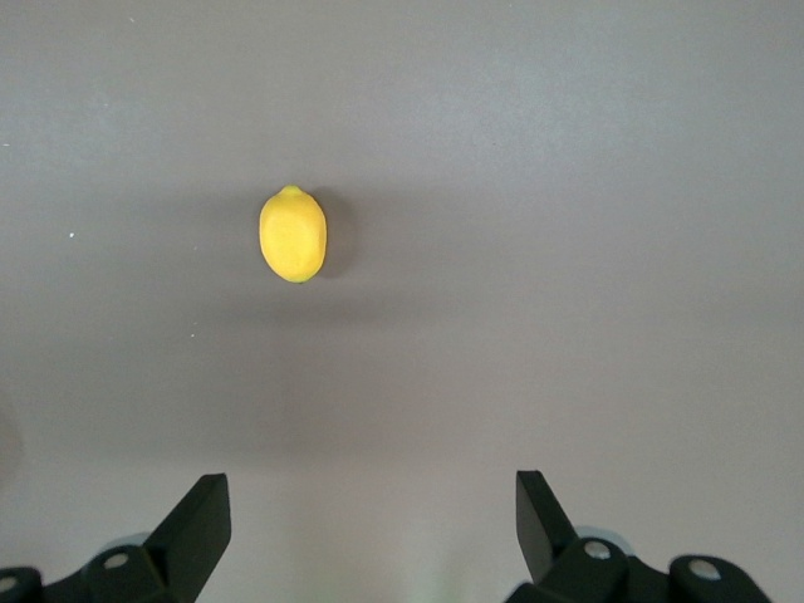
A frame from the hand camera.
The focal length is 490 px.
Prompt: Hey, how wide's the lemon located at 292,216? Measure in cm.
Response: 6.0 centimetres.

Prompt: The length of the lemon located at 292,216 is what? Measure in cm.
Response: 9.0 centimetres.

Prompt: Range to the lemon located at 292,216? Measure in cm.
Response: 43.6 centimetres.

